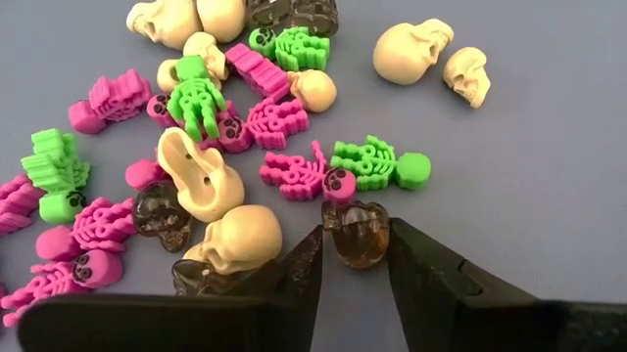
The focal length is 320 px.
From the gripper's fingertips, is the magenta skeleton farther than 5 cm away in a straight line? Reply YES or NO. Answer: NO.
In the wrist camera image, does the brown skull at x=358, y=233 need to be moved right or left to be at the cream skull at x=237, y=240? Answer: Left.
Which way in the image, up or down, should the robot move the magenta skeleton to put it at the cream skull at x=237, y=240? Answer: Down.
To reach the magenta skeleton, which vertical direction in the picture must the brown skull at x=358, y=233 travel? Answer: Up.
